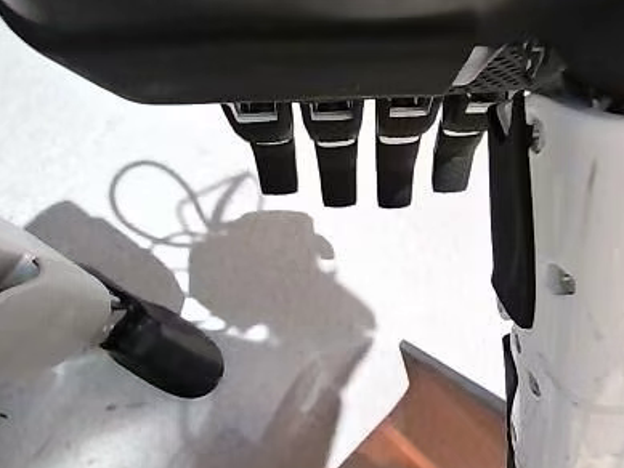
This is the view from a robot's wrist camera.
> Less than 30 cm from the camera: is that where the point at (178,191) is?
Nope
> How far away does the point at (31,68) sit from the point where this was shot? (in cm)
Roughly 52.0 cm
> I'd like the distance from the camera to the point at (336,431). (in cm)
Roughly 51.6 cm
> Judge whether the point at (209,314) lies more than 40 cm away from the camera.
Yep
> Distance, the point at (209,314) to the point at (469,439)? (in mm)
Roughly 304 mm
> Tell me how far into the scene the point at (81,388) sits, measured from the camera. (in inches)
Roughly 18.9 in
